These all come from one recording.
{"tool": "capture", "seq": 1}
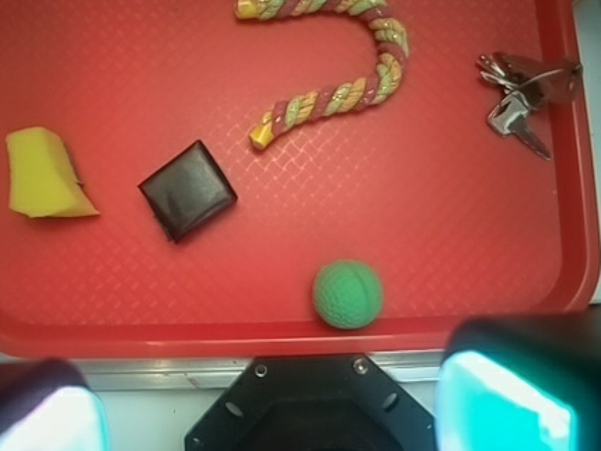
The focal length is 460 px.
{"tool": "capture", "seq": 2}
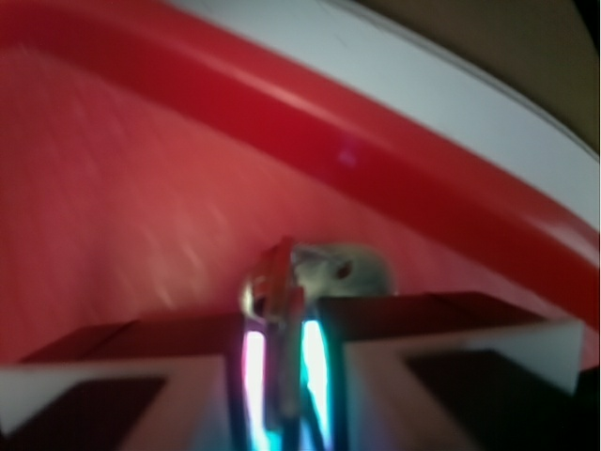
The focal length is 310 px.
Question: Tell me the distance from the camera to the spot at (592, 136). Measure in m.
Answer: 0.103 metres

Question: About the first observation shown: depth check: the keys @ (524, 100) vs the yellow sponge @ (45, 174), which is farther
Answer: the keys

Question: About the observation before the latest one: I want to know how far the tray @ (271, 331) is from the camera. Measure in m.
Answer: 0.280 metres

